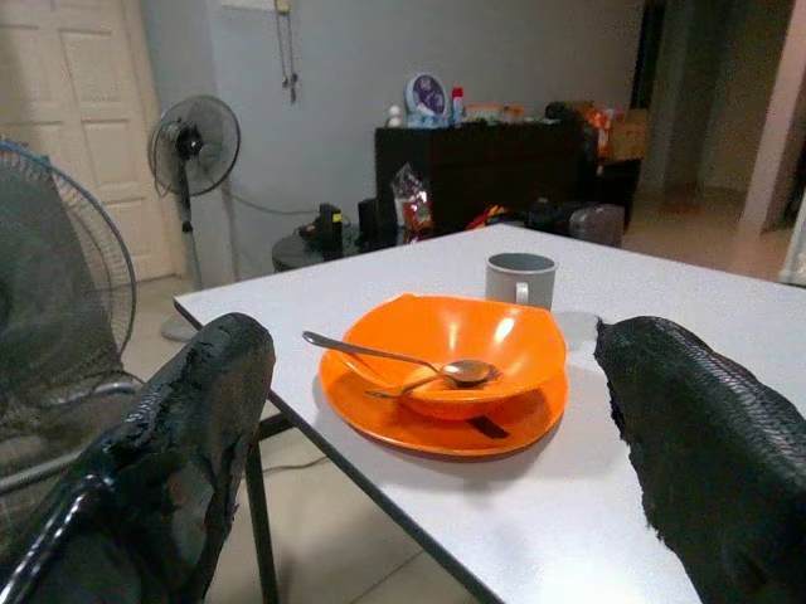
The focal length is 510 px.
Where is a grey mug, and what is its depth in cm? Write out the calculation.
Location: (519, 281)
Edges: (486, 272), (553, 283)
Span in pixels = √((553 - 486)² + (283 - 272)²) = 68 px
Actual span ≈ 7.0 cm
Depth = focal length × actual span / span in pixels = 510 × 7.0 / 68 = 52.5 cm
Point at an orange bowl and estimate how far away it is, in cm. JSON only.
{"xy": [441, 354], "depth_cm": 46.6}
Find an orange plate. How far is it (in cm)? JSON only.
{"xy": [435, 424], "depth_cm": 39.2}
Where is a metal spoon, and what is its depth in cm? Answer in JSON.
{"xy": [467, 371], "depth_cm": 42.4}
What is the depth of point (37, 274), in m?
0.719
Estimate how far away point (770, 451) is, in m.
0.061
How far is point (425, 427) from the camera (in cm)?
38.9
